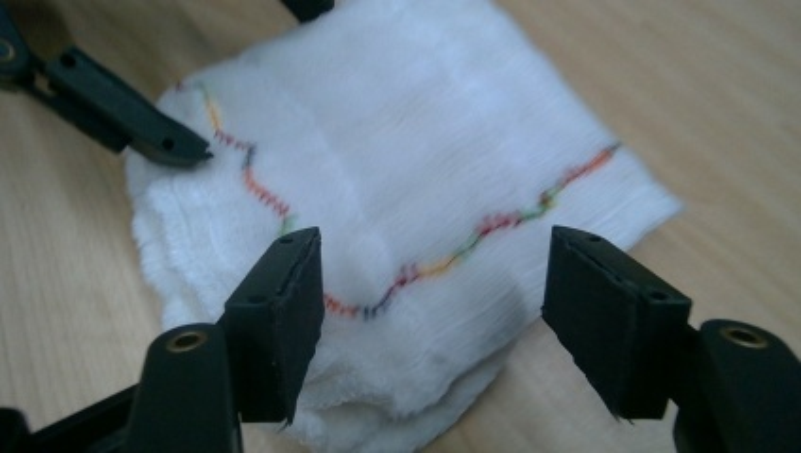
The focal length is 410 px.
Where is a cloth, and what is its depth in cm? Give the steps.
Location: (395, 125)
Edge pixels: (231, 61), (506, 351)
Size in pixels = √((506 - 231)² + (351 - 61)²) = 400 px
Actual size ≈ 13.8 cm
Distance from the camera = focal length · actual size / size in pixels = 410 · 13.8 / 400 = 14.1 cm
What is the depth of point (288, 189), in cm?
12.6
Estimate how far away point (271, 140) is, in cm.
14.0
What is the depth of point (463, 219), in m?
0.13
